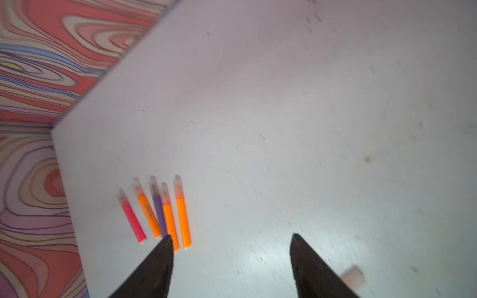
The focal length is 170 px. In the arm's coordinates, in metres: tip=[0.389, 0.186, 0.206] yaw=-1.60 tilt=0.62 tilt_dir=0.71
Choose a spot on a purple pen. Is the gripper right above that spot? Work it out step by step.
Purple pen: pixel (153, 183)
Going straight down, the gripper lands at: (278, 178)
Gap right in the picture ≈ -0.278 m
Gap up in the picture ≈ -0.032 m
Picture right, in the arm's axes = (cos(yaw), sin(yaw)) = (cos(-1.60), sin(-1.60)) = (-0.029, -1.000)
Picture up, in the arm's axes = (-sin(yaw), cos(yaw)) = (1.000, -0.029)
Move = gap right × picture right + gap up × picture up = -0.278 × (-0.029, -1.000) + (-0.032) × (1.000, -0.029) = (-0.024, 0.279) m
New position = tip + move = (0.389, 0.186) + (-0.024, 0.279) = (0.365, 0.465) m
Length of the move = √((-0.024)² + 0.279²) = 0.280 m
Lined up (within 0.02 m)? 0.280 ≥ 0.02, so no
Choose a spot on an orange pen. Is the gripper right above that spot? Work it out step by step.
Orange pen: pixel (178, 182)
Going straight down, the gripper lands at: (278, 178)
Gap right in the picture ≈ -0.207 m
Gap up in the picture ≈ -0.024 m
Picture right, in the arm's axes = (cos(yaw), sin(yaw)) = (cos(-1.60), sin(-1.60)) = (-0.029, -1.000)
Picture up, in the arm's axes = (-sin(yaw), cos(yaw)) = (1.000, -0.029)
Move = gap right × picture right + gap up × picture up = -0.207 × (-0.029, -1.000) + (-0.024) × (1.000, -0.029) = (-0.018, 0.208) m
New position = tip + move = (0.389, 0.186) + (-0.018, 0.208) = (0.371, 0.394) m
Length of the move = √((-0.018)² + 0.208²) = 0.209 m
Lined up (within 0.02 m)? 0.209 ≥ 0.02, so no
